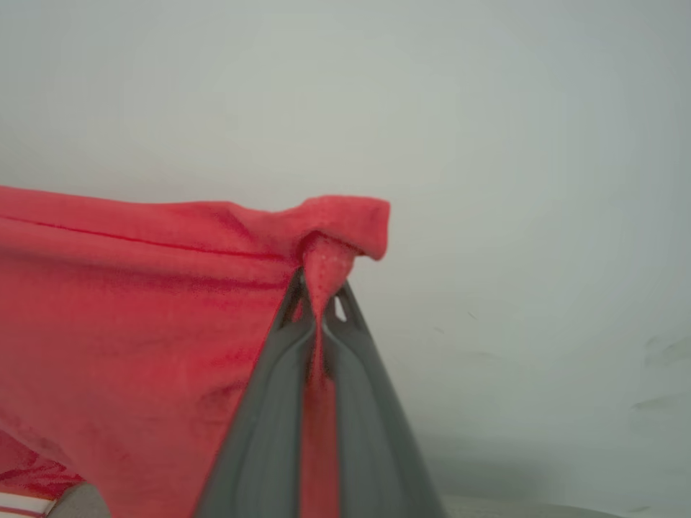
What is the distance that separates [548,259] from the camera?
308mm

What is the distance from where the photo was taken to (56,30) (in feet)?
0.705

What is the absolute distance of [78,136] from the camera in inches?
9.89

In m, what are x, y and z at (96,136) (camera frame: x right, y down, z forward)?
(-0.192, -0.095, 0.251)

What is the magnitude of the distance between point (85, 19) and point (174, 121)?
0.084 meters

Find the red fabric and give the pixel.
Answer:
(37, 288)

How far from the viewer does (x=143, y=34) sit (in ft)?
0.715

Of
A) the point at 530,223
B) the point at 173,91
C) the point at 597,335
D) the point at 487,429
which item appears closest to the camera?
the point at 173,91

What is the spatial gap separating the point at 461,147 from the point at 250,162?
0.157 meters

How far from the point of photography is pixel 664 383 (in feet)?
1.263

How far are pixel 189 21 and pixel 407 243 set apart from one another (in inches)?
8.93

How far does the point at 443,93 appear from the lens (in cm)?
24.1

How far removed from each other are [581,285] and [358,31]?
0.923ft

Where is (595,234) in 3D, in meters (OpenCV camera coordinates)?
(0.201, -0.020, 0.296)

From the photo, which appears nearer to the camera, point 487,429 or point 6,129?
point 6,129

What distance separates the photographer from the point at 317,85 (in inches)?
9.31

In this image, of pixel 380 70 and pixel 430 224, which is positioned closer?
pixel 380 70

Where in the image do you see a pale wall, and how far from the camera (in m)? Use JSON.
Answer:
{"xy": [540, 180], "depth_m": 0.273}

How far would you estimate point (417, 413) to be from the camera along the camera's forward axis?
0.421 meters
